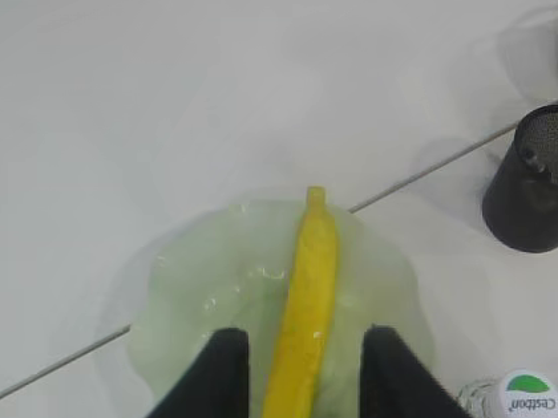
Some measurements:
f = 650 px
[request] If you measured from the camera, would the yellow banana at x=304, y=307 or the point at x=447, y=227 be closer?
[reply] The yellow banana at x=304, y=307
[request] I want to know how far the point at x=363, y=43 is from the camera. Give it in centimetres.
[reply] 69.2 cm
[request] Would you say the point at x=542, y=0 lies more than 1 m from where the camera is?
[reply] No
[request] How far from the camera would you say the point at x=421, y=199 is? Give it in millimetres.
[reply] 595 mm
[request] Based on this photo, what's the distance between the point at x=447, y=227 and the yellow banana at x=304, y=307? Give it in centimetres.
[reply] 16.3 cm
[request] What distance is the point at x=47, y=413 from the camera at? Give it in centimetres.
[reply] 50.3 cm
